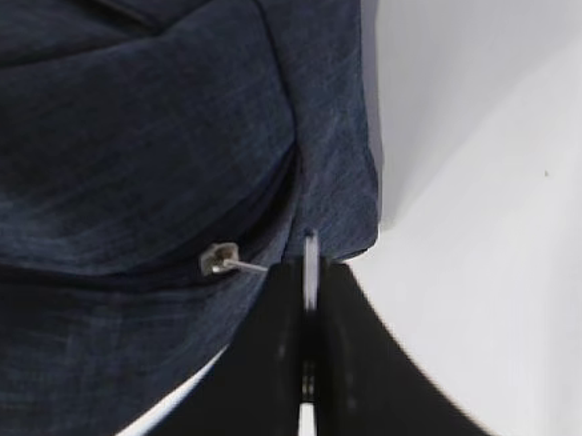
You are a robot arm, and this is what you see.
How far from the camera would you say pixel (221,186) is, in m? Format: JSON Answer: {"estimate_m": 0.160}
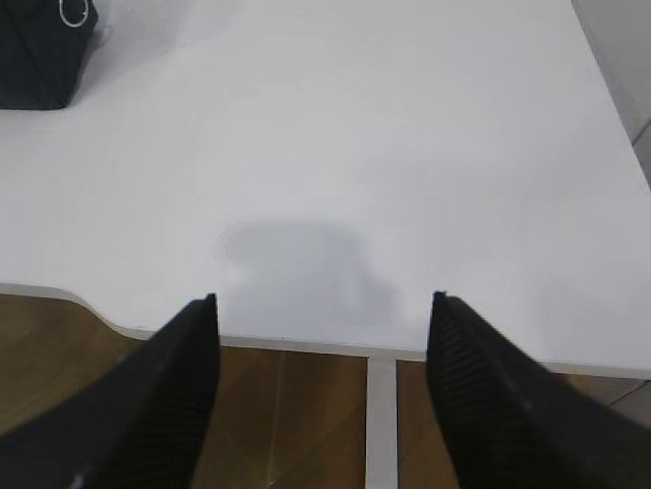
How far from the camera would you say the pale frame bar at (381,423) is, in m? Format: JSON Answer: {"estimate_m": 0.986}
